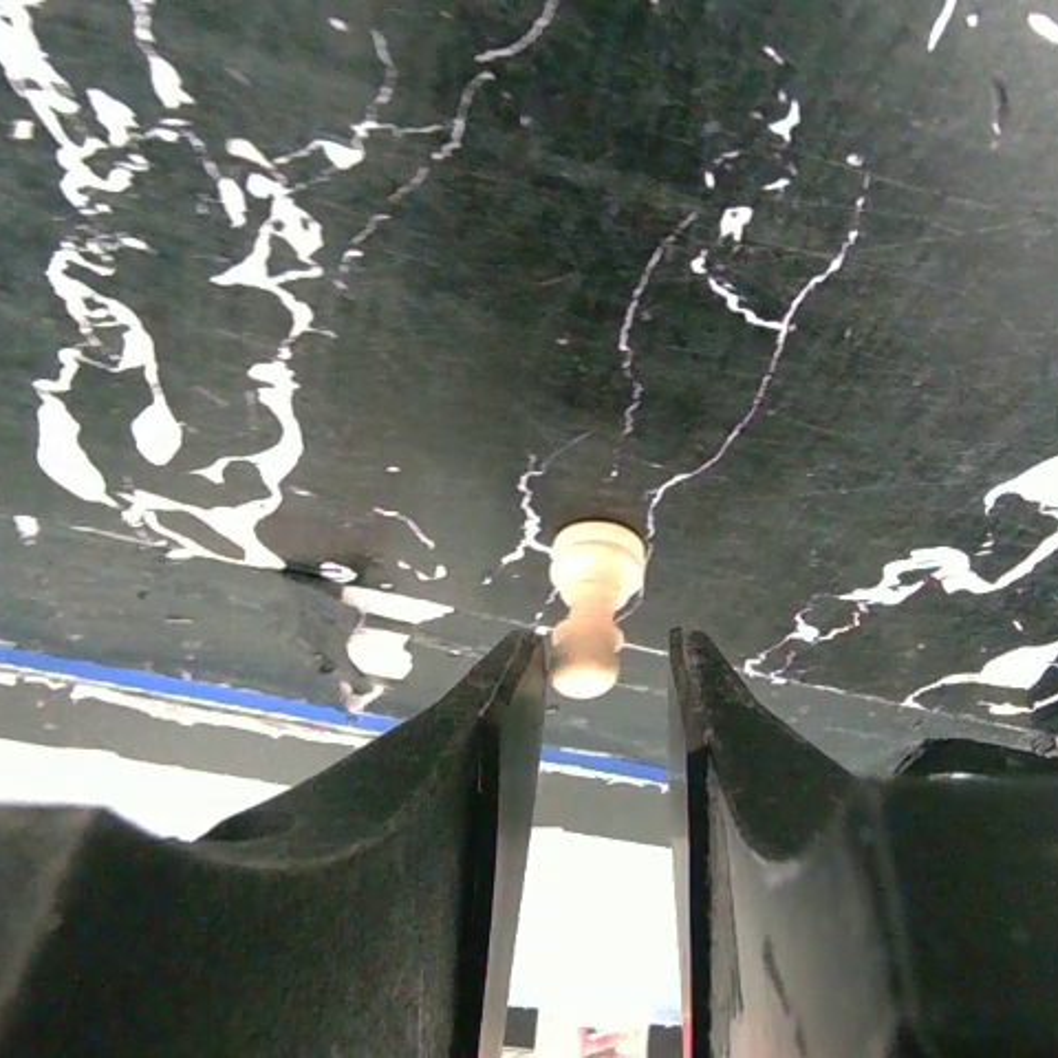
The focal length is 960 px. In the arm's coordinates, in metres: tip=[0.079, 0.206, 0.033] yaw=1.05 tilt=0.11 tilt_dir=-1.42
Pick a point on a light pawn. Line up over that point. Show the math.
Light pawn: pixel (596, 578)
Spot straight below the gripper: (602, 628)
Offset right in the picture ≈ -0.002 m
Offset up in the picture ≈ -0.001 m
Picture right, in the arm's axes = (cos(yaw), sin(yaw)) = (cos(1.05), sin(1.05)) = (0.498, 0.867)
Picture up, in the arm's axes = (-sin(yaw), cos(yaw)) = (-0.867, 0.498)
Move = offset right × picture right + offset up × picture up = -0.002 × (0.498, 0.867) + (-0.001) × (-0.867, 0.498) = (0.000, -0.002) m
New position = tip + move = (0.079, 0.206) + (0.000, -0.002) = (0.079, 0.204) m
Distance to move = √(0.000² + (-0.002)²) = 0.002 m
Already lined up (within 0.02 m)? 0.002 < 0.02, so yes
